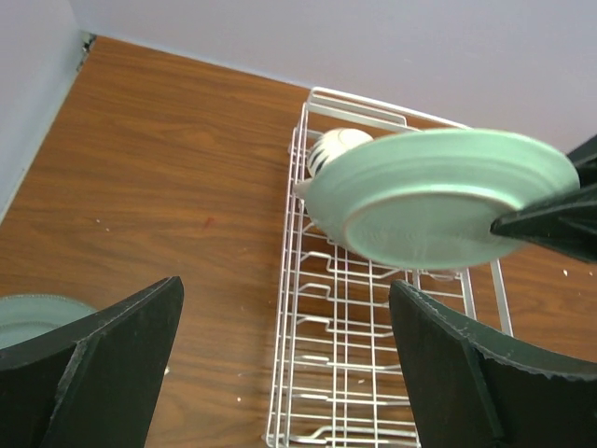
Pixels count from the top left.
Suppose a fan blew on the plate at pixel (413, 200) from the side that faces away from the centre of the picture. Which way would it get pushed, right or left?
Answer:
left
For someone facing the lens head-on, which arm, left or right, would have to reach across their body to touch the plate at pixel (413, 200)?
Answer:
right
